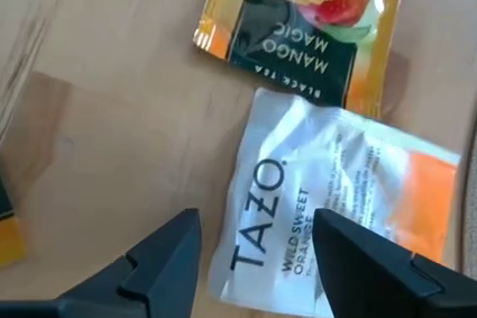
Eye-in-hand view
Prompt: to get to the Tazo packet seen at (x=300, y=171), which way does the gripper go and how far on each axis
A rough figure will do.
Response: Right by 1 cm / up by 2 cm / back by 0 cm

